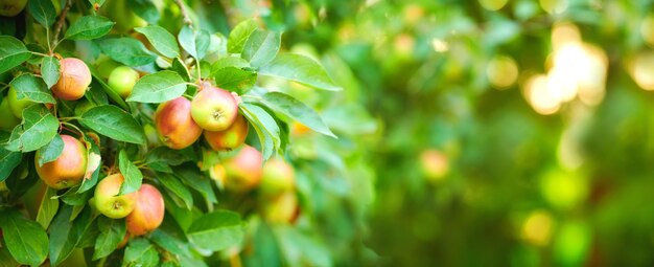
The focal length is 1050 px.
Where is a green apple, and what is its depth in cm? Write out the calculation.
Position in the image: (113, 198)
Edge pixels: (103, 179), (123, 217)
Span in pixels = √((123 - 103)² + (217 - 179)²) = 43 px
Real span ≈ 5.0 cm
Depth = focal length × real span / span in pixels = 1050 × 5.0 / 43 = 122.1 cm
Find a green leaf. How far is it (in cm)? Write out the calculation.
Position in the image: (299, 71)
Edge pixels: (269, 63), (342, 88)
Span in pixels = √((342 - 269)² + (88 - 63)²) = 77 px
Real span ≈ 9.8 cm
Depth = focal length × real span / span in pixels = 1050 × 9.8 / 77 = 133.6 cm
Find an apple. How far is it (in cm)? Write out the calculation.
Position in the image: (64, 164)
Edge pixels: (46, 183), (84, 146)
Span in pixels = √((84 - 46)² + (183 - 146)²) = 53 px
Real span ≈ 6.2 cm
Depth = focal length × real span / span in pixels = 1050 × 6.2 / 53 = 122.8 cm
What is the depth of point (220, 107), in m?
1.228
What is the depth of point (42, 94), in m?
1.213
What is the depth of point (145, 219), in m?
1.289
